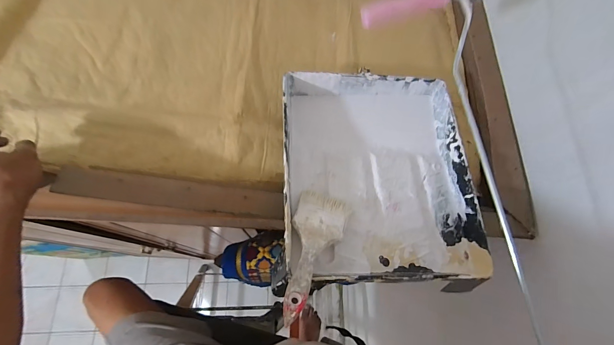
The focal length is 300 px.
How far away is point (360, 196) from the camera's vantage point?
0.477m

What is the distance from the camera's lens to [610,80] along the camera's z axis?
1.268 feet

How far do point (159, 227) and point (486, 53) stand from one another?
1.292 meters

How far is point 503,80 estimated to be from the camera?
1.905 ft

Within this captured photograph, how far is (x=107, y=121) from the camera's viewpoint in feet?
1.702

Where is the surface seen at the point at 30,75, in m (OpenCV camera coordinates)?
(-0.509, -0.178, 0.550)

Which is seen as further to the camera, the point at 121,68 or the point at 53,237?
the point at 53,237

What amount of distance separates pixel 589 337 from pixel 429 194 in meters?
0.283

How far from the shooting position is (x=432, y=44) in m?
0.632

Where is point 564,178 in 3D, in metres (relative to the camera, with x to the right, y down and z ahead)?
(0.387, 0.009, 0.450)

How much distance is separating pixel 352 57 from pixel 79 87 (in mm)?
525

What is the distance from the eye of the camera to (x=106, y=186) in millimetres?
416

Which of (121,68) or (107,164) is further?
(121,68)

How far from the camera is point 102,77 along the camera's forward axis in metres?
0.567

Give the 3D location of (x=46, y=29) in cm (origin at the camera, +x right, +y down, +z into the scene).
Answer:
(-52.2, -28.7, 60.0)

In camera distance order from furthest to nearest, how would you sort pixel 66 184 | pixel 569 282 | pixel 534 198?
pixel 534 198, pixel 569 282, pixel 66 184

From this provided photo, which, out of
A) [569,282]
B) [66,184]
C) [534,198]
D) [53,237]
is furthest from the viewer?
[53,237]

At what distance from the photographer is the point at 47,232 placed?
1545mm

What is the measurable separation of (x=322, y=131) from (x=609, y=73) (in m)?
0.396

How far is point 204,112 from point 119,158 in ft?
0.535

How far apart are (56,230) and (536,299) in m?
2.017

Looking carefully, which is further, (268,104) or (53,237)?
(53,237)

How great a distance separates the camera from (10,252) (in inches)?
12.78
